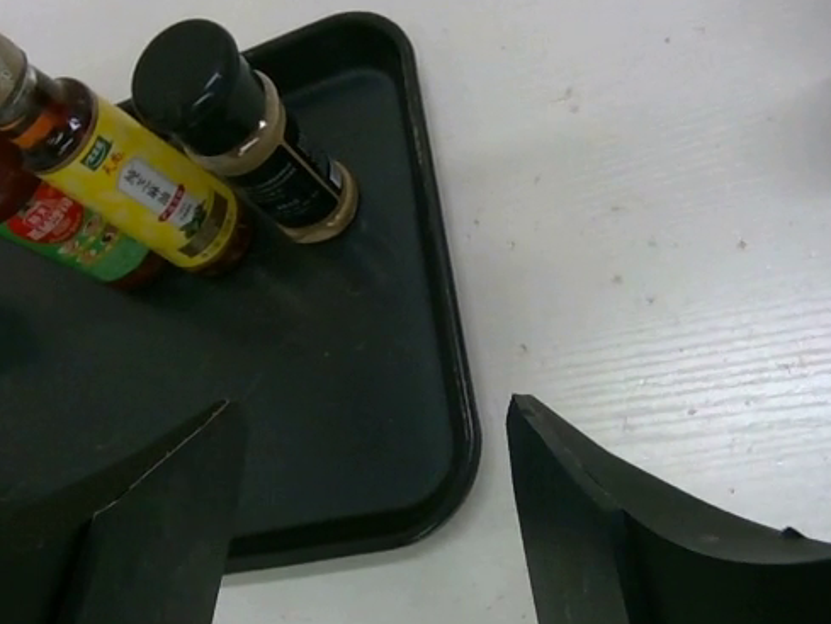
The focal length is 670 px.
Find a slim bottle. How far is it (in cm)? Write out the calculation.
Pixel: (82, 143)
Opposite edges: (43, 179), (98, 97)
Size in the image = sqrt((98 - 43)^2 + (179 - 97)^2) = 99 px
Physical size ≈ 3.5 cm
Depth = focal length * physical size / size in the image = 670 * 3.5 / 99 = 23.7 cm
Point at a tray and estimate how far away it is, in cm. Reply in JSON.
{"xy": [11, 376], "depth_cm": 35.3}
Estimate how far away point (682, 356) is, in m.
0.24
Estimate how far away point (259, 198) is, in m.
0.27
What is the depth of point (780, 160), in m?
0.25
